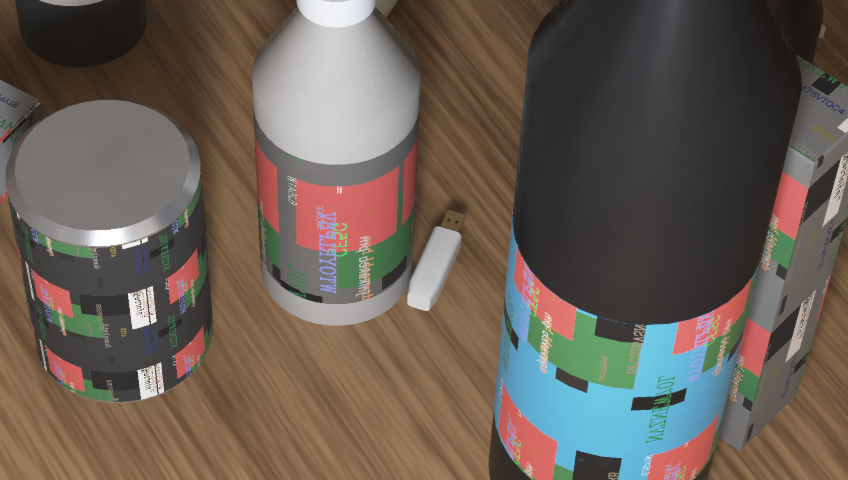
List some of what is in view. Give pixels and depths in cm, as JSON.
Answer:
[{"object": "plug", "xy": [436, 262], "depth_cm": 92.3}]

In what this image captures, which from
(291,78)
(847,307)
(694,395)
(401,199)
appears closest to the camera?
(694,395)

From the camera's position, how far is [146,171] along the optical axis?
82.1 cm

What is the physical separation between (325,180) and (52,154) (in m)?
0.105

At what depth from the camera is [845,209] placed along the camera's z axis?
802 mm

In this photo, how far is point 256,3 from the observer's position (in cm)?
103.5

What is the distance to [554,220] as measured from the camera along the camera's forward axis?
0.707 metres

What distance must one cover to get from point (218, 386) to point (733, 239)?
273 mm

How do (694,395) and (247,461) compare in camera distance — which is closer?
(694,395)

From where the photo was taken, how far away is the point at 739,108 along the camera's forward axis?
2.176 ft

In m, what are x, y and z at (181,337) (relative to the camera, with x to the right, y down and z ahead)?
(-0.097, 0.039, 0.867)

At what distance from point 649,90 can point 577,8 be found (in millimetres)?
37

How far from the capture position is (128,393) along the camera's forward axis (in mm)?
877

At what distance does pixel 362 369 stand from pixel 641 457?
0.510 ft

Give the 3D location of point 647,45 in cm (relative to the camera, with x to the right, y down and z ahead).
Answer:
(6.7, -5.9, 65.2)

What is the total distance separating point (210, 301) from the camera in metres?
0.891

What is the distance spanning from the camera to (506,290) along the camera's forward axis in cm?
77.9

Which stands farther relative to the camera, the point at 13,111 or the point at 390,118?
the point at 13,111
